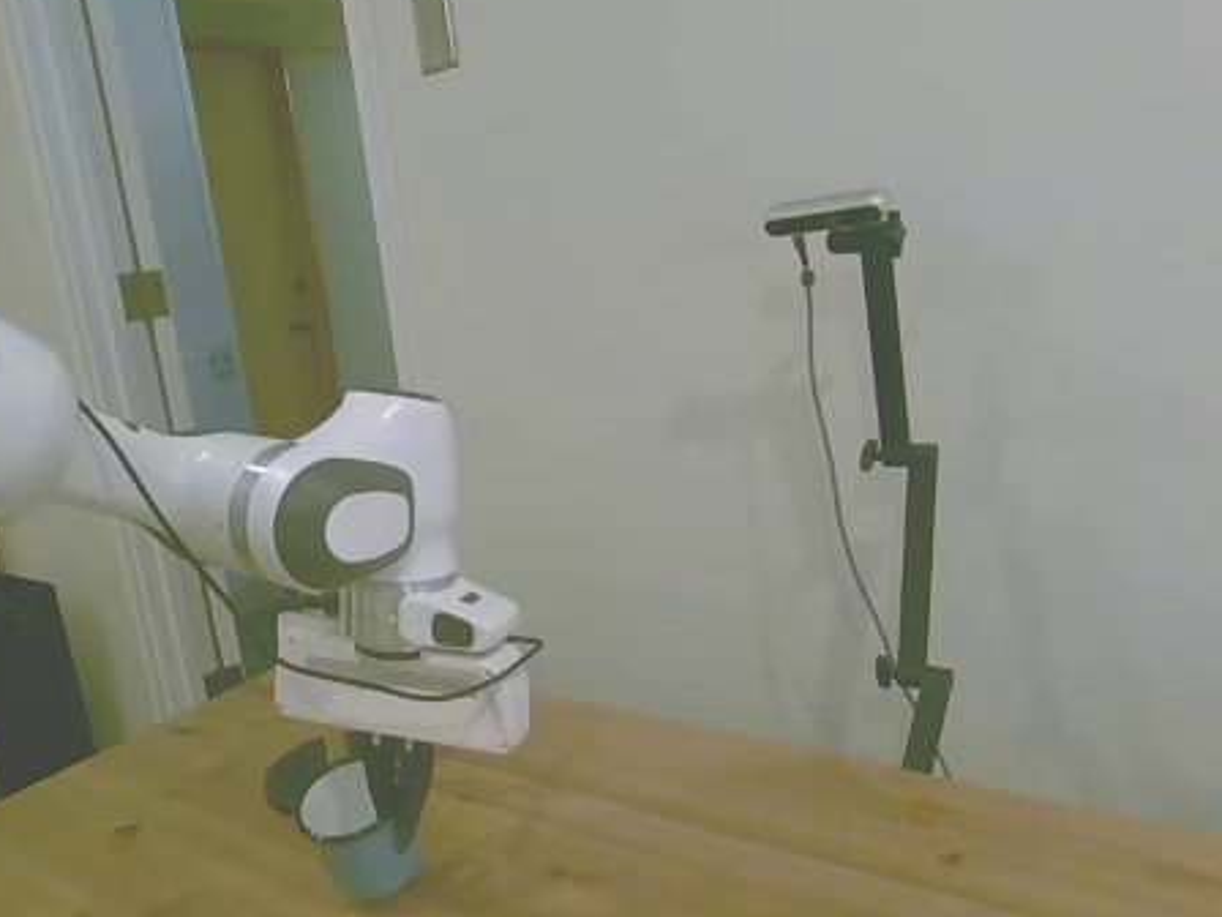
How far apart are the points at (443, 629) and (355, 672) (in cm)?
9.5
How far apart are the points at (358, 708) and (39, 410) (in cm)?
36.3
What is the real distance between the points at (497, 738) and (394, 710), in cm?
8.3
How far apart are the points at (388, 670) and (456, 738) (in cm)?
7.1
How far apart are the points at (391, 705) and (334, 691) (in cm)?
4.9
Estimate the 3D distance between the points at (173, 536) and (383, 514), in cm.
15.3
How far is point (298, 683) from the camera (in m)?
0.82
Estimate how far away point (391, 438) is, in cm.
72.3
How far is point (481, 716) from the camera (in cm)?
76.4
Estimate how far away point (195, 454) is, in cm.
73.4
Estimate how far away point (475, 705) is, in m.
0.77
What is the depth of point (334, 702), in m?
0.81
